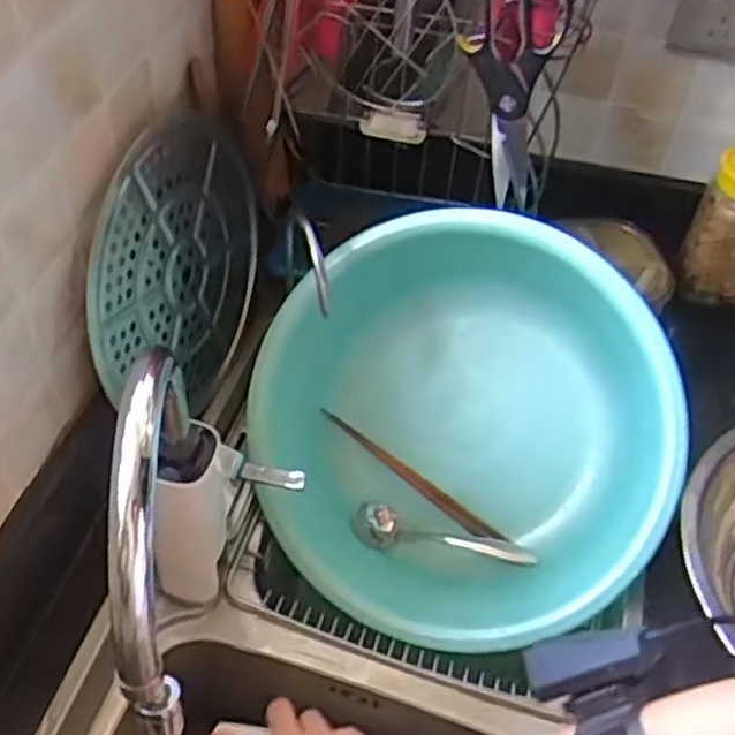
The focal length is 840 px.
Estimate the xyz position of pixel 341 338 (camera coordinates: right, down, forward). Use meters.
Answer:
(-0.027, -0.030, 0.842)

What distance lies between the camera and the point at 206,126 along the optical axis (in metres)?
0.73

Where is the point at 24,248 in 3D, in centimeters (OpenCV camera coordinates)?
(-23.2, -8.1, 55.1)

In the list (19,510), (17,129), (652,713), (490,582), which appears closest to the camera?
(652,713)

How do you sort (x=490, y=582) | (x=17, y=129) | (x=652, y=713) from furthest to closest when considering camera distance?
(x=490, y=582), (x=17, y=129), (x=652, y=713)

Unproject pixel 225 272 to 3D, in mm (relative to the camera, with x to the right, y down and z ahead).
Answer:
(-141, -94, 817)

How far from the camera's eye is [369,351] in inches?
33.61

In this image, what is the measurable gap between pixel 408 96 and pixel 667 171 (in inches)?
14.41

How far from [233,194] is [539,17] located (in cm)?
31.7

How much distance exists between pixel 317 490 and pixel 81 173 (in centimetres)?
40.3

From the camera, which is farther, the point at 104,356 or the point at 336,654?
the point at 336,654

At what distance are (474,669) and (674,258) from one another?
50.3 centimetres

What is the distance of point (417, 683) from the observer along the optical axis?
717 mm

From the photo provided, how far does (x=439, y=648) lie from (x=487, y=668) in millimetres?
43

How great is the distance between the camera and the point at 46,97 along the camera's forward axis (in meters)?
0.53

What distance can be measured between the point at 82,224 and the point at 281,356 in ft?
0.88

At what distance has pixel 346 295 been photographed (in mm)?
819

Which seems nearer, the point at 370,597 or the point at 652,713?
the point at 652,713

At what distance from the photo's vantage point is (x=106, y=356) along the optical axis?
0.66m

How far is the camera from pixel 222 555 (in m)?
0.74

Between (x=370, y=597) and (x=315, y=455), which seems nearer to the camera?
(x=370, y=597)

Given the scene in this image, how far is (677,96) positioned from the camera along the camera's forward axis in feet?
2.94

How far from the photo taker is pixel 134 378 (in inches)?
18.03
